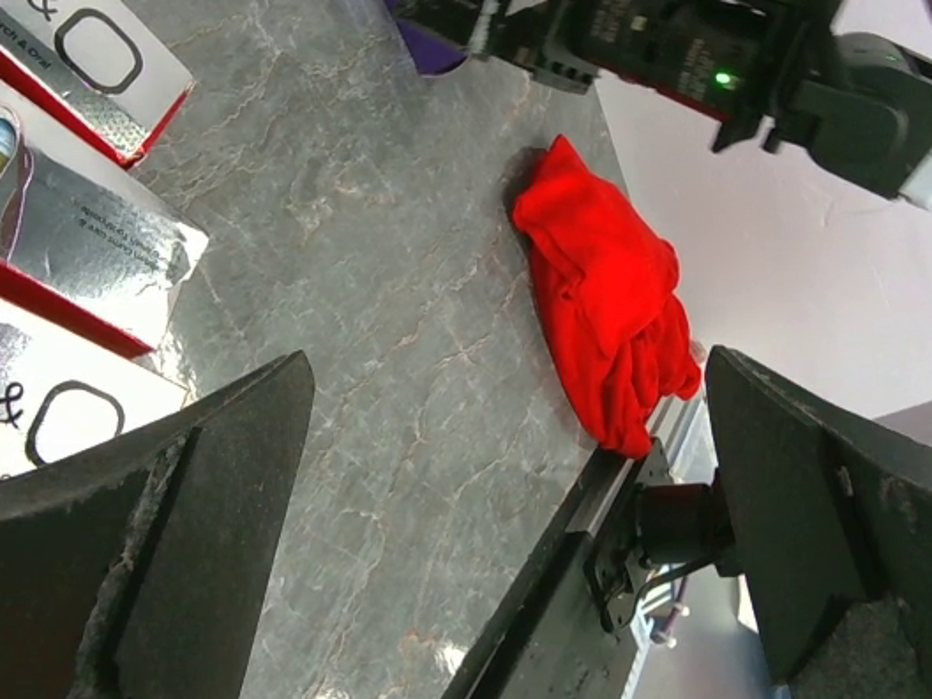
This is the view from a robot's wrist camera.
Q: Should the TCP slide left or right to align with the red cloth located at (604,274)?
A: Right.
Q: What's the approach-axis offset to the red cloth located at (604,274) from the fingertips?
A: 26 centimetres.
